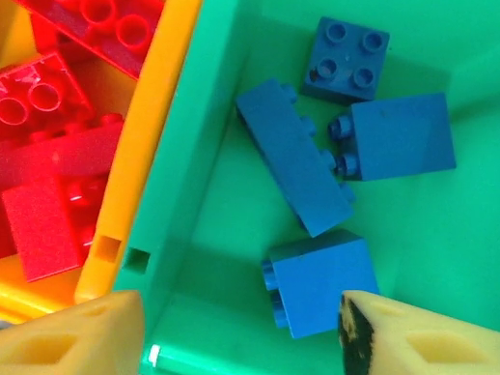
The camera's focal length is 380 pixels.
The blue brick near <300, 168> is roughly 2.0 cm across.
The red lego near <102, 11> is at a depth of 15.0 cm.
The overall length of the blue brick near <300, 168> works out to 6.3 cm.
